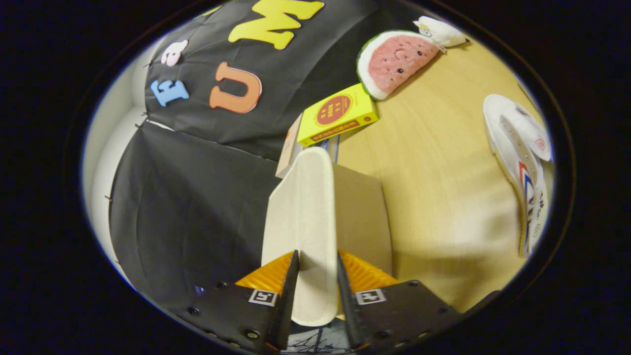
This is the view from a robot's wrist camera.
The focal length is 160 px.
Query: i need the depth for point (303,99)
Give it in centimetres.
Result: roughly 65.2 cm
Query: What's the z-distance of point (330,144) from the camera (centimetres)?
Result: roughly 47.8 cm
Query: Compare the depth of point (280,77) and point (202,194); which is closer to the camera?
Result: point (280,77)
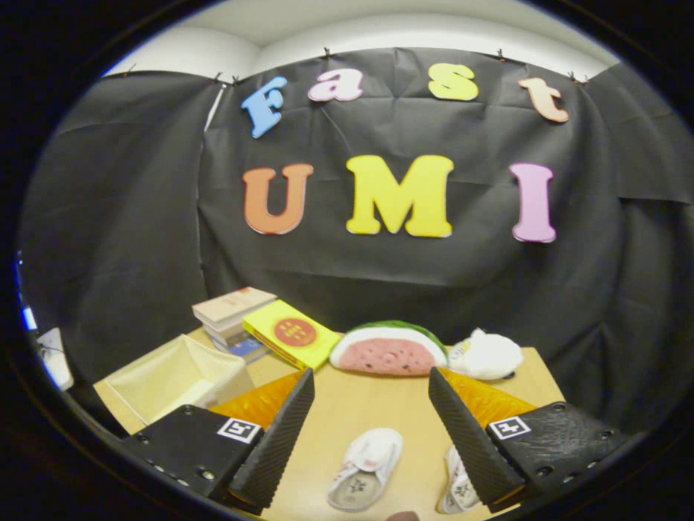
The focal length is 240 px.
Query: i need the depth for the table located at (370,410)
Give it in centimetres.
Result: roughly 41.1 cm
Query: What's the z-distance of point (384,374) from the camera (centimetres)?
Result: roughly 54.9 cm
Query: Compare the depth of point (279,258) and point (358,132); which is closer to the camera?
Result: point (358,132)
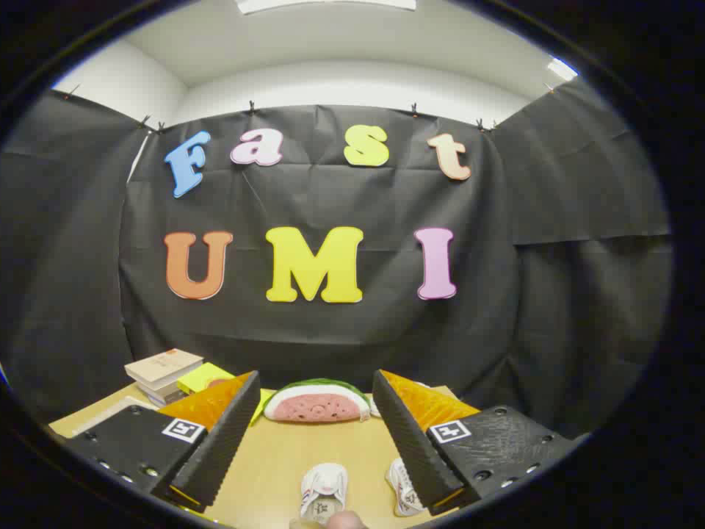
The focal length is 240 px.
Query: i need the depth for point (303,354)
Give it in centimetres.
Result: roughly 80.5 cm
Query: What's the z-distance of the watermelon-slice plush located at (317,401) from the camera (centimetres)?
Result: roughly 51.7 cm
Query: Compare the depth of point (261,428) and point (322,211); which is closer to the camera?
Result: point (261,428)
